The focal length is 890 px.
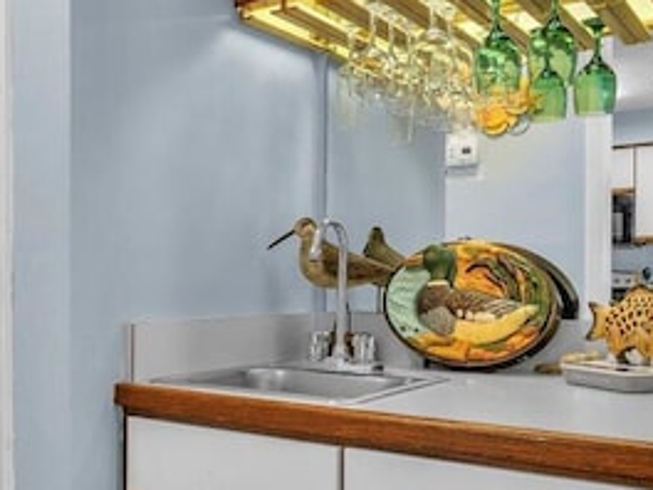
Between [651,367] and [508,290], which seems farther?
[508,290]

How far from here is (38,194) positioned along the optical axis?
1369mm

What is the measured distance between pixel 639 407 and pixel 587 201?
530mm

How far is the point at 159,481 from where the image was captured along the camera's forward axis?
1.36 m

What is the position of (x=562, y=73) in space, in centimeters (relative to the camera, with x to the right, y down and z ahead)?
(43, -31, 171)

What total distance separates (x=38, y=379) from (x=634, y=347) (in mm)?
948

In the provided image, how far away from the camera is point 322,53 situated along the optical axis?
1984 mm

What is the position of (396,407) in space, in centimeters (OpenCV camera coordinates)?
(9, 22, 123)

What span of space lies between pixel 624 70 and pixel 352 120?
572 millimetres

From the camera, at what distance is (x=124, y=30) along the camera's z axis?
145 centimetres

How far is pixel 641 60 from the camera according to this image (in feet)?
5.40

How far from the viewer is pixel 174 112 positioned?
5.12ft

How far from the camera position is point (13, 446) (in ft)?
4.56

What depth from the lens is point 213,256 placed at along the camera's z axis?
1643mm

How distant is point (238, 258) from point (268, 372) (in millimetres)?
227

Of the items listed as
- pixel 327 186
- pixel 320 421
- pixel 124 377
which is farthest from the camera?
pixel 327 186

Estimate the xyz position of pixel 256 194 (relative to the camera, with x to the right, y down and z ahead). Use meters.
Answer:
(-0.14, -0.10, 1.77)

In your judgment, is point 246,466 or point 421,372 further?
point 421,372

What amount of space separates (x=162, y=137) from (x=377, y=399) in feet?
1.94

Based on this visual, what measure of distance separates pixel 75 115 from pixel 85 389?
0.42 metres

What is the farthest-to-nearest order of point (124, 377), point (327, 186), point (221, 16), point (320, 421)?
1. point (327, 186)
2. point (221, 16)
3. point (124, 377)
4. point (320, 421)

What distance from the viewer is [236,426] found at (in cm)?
126

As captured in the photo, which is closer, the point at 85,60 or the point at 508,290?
the point at 85,60
